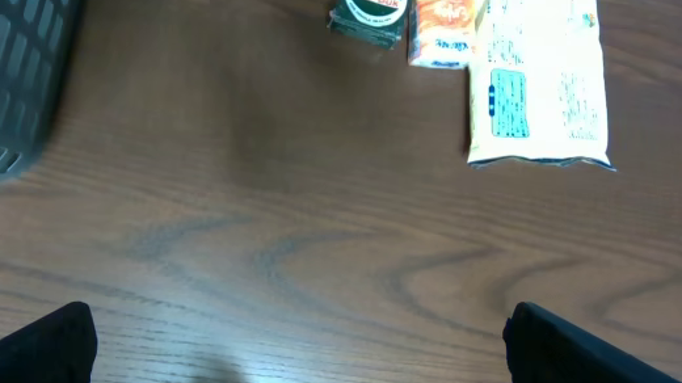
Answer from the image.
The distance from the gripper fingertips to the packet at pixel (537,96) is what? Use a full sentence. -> The distance from the fingertips to the packet at pixel (537,96) is 35 cm.
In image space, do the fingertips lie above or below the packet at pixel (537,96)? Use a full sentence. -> In the picture, the fingertips are below the packet at pixel (537,96).
